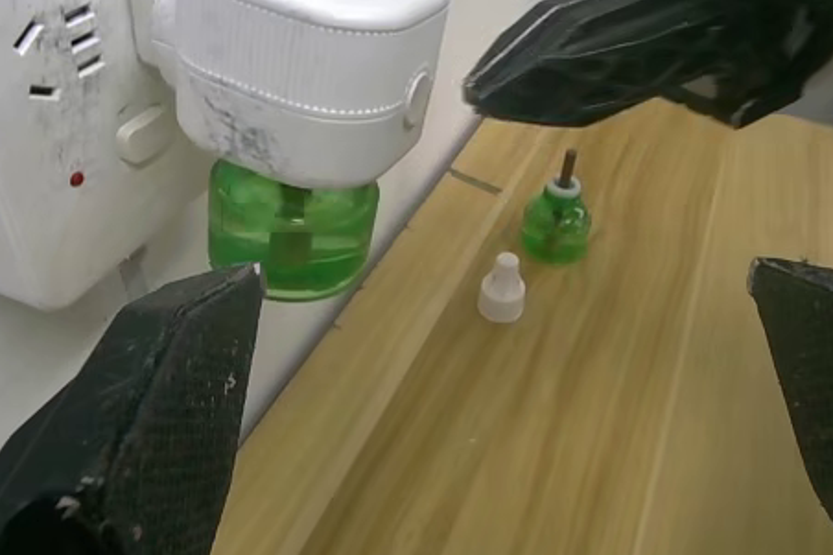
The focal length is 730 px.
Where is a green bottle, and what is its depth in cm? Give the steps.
Pixel: (555, 231)
Edge pixels: (527, 206), (585, 206)
Apparent size = 585 - 527 = 58 px
Actual size: about 3.6 cm
Distance from the camera = focal length * actual size / apparent size = 730 * 3.6 / 58 = 45.3 cm
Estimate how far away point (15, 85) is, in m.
0.15
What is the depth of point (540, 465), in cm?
35.0
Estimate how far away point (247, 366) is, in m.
0.09
